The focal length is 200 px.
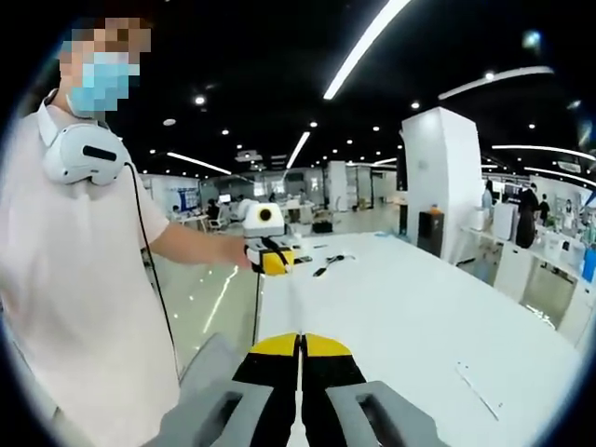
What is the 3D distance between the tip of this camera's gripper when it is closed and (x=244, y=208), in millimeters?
292

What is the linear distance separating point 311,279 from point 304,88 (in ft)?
9.08

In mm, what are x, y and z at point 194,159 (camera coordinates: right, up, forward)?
(-3108, 2367, 4863)

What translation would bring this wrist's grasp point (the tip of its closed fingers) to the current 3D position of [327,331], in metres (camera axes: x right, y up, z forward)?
(0.087, -0.269, 0.504)

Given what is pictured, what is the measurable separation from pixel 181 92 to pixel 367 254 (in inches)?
121.51

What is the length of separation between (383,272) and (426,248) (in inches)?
75.42

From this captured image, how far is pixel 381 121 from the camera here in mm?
3335

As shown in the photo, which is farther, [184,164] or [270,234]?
[184,164]

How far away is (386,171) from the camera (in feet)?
19.50

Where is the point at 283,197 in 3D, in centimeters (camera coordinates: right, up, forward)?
(-49.8, 132.7, 614.0)

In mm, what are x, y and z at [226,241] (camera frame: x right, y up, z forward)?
(-173, -5, 448)

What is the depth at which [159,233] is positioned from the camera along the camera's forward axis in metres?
0.41

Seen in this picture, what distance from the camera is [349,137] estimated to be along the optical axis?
4.55m

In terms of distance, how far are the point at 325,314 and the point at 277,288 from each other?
0.32 meters

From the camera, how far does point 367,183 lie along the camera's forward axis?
6119 mm

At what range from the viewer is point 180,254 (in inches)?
17.08

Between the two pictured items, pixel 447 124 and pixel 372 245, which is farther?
pixel 447 124

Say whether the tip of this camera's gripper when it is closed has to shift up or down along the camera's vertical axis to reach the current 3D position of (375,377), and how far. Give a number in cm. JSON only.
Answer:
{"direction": "down", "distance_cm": 32.2}

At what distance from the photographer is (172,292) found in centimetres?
270.0

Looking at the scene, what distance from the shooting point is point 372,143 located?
4.91 metres

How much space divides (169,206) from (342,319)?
6.19m

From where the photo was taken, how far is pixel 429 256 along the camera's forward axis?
3.848 ft

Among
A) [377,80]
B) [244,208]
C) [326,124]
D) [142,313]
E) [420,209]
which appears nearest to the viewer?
[142,313]

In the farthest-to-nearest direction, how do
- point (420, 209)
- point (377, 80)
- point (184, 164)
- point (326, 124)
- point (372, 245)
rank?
1. point (184, 164)
2. point (326, 124)
3. point (420, 209)
4. point (377, 80)
5. point (372, 245)

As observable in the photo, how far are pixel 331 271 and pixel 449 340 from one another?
29.97 inches

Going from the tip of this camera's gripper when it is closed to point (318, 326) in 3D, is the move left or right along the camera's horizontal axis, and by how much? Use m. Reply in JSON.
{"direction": "right", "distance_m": 0.057}

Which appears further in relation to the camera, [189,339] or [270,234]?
[189,339]
